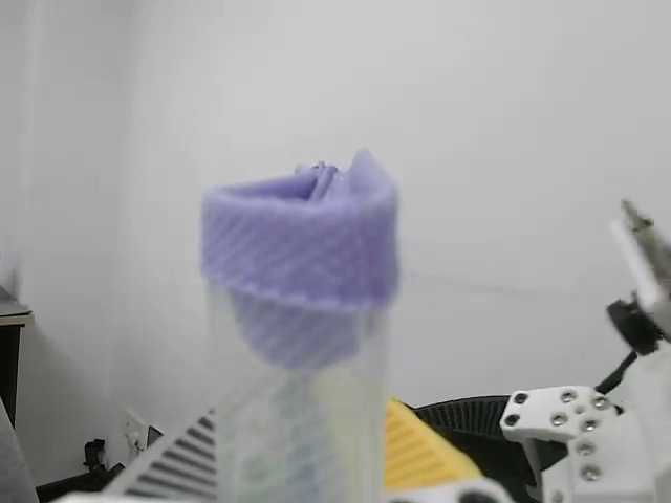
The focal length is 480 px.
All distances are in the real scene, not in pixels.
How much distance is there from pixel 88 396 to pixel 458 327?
1385 mm

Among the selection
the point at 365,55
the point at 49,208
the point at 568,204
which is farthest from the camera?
the point at 49,208

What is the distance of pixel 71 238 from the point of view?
5.262 feet

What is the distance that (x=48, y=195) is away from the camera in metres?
1.568

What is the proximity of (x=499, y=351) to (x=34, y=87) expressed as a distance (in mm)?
1588

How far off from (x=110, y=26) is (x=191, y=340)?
3.599 ft

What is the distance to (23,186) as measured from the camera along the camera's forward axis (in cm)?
154.3

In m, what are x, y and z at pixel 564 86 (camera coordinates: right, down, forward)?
(0.330, -0.221, 0.655)

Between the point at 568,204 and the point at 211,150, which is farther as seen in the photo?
the point at 211,150

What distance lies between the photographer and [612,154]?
0.611 metres

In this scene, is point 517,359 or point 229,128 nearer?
point 517,359

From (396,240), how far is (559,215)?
0.887ft

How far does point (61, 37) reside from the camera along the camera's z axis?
1551 mm

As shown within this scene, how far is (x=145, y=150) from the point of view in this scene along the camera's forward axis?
5.162 feet

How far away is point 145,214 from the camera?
1560 mm

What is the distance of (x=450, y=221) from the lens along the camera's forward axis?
30.50 inches

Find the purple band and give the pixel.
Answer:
(304,240)

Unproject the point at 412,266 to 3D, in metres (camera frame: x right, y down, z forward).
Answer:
(0.154, 0.032, 0.822)
